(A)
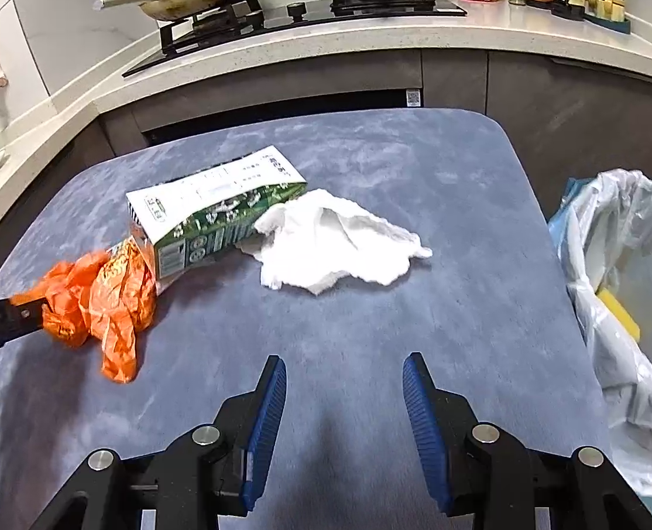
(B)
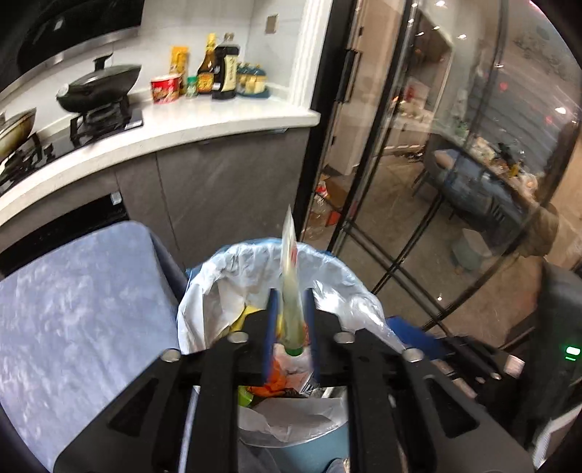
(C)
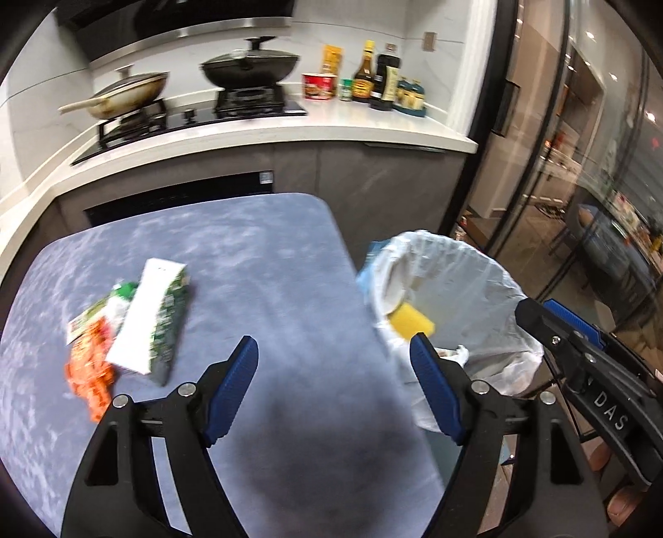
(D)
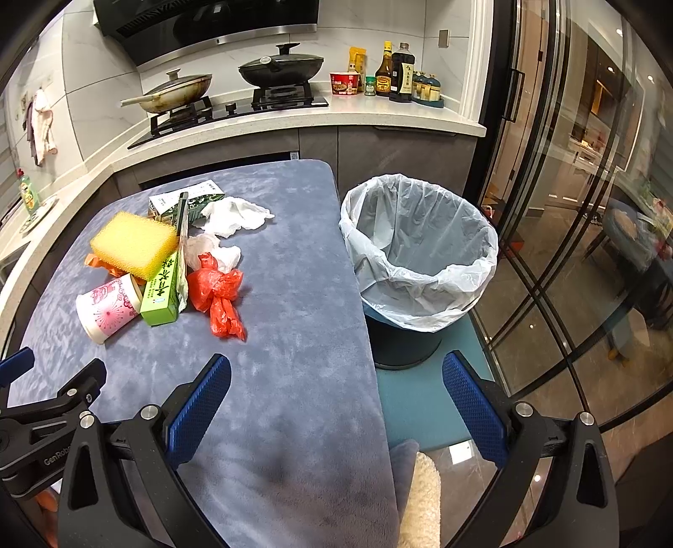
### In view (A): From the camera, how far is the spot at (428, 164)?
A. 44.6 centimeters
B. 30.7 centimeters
B

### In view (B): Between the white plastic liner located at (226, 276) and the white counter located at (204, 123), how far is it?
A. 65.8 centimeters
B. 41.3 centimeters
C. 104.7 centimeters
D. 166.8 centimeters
B

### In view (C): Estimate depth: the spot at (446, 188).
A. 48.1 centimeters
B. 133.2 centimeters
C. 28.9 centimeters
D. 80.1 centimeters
D

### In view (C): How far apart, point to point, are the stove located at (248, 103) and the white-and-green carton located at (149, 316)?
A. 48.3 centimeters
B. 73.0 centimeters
B

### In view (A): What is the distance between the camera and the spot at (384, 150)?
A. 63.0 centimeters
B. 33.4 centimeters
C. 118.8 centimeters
B

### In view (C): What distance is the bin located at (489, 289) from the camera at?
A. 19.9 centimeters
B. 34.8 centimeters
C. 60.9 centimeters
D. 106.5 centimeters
B

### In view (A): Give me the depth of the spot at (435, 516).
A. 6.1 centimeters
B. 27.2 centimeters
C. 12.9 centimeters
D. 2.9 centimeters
C

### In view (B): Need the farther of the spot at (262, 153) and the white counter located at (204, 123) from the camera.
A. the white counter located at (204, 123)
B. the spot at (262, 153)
B

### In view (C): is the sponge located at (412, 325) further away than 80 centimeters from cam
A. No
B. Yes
A

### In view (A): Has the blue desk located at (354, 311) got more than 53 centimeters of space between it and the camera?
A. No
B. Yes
A

